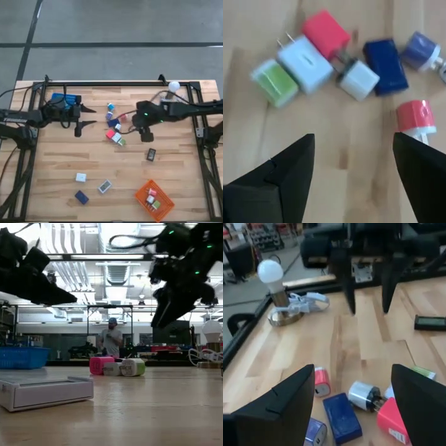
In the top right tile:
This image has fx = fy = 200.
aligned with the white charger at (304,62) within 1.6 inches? no
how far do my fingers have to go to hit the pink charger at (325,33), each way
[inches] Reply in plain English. 1.0 inches left, 2.2 inches up and 4.6 inches forward, gripper frame.
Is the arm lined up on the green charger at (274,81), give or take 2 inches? no
